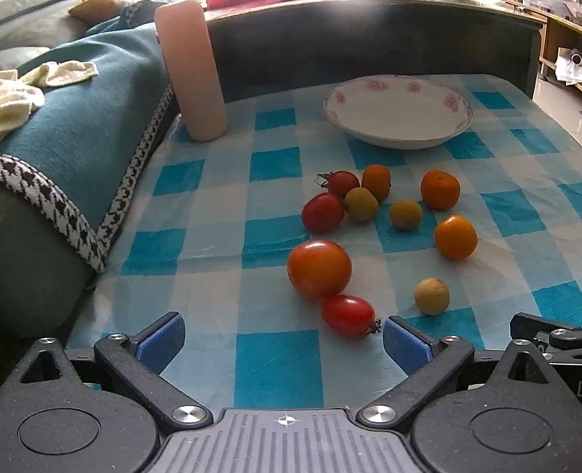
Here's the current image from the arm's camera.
[request] Find the distance between pixel (x=315, y=427) and the camera. Report lengths in centimetres. Digits only.
[reply] 5.7
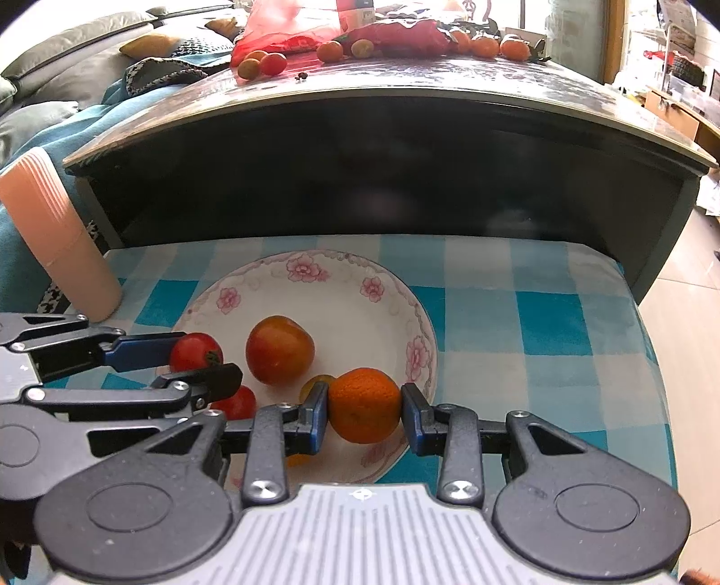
[request] Find the distance between pixel (x=533, y=137) and the camera. Report lengths in centimetres. Digits only.
[reply] 18.5
